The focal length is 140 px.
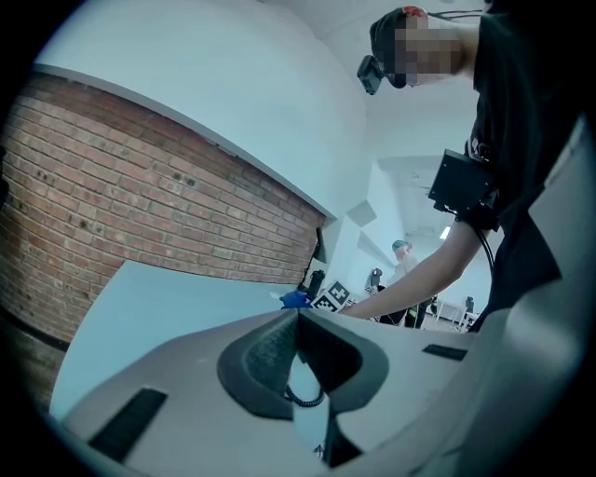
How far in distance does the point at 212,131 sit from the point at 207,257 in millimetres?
614

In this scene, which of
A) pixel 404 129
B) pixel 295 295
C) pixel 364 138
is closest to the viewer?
pixel 295 295

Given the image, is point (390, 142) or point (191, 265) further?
point (390, 142)

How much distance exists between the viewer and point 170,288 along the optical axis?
421 mm

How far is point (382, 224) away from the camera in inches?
77.97

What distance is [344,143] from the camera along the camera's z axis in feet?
3.588

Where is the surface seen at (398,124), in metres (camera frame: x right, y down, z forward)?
(1.056, -1.195, 1.061)

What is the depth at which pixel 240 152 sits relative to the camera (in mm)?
606

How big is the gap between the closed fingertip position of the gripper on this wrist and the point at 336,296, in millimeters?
261

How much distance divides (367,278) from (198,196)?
2.338m

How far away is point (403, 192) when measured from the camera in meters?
2.448

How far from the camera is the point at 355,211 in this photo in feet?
3.880

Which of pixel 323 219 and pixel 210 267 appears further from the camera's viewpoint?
pixel 323 219

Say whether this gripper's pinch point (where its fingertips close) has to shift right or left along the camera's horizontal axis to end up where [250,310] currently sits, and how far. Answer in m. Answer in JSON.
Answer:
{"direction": "left", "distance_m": 0.211}

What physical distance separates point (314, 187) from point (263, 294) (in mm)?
754

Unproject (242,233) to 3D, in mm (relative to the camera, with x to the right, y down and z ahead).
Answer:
(-327, -21, 792)

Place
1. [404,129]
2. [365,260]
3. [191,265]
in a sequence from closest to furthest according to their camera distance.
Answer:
[191,265]
[404,129]
[365,260]

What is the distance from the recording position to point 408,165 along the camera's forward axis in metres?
1.063

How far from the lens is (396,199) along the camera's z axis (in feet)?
8.154

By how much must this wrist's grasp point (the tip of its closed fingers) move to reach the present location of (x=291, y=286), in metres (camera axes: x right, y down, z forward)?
(-0.065, 0.335, 0.954)

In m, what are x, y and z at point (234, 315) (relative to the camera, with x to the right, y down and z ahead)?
(-0.241, 0.296, 0.464)

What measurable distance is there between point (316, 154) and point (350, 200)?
507mm

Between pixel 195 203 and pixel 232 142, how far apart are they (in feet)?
1.125

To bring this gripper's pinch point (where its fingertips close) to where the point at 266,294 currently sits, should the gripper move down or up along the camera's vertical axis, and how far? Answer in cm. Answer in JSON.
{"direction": "down", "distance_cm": 27.7}

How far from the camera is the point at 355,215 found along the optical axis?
1238mm

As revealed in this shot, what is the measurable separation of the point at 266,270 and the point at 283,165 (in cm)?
68.6

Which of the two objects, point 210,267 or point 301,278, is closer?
point 210,267
